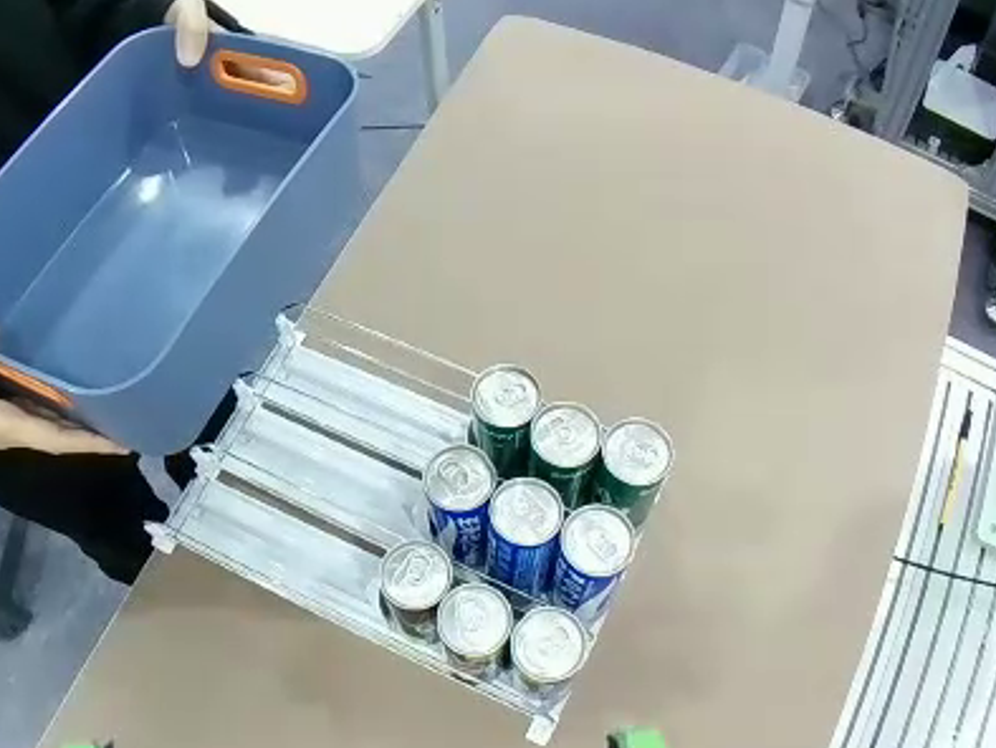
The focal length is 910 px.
Operator: Is the can seen at x=527, y=511's width bigger than 20 mm?
Robot: yes
Operator: Need depth of the can seen at x=527, y=511 from the camera. Measure in mm. No need to be exact.
Robot: 616
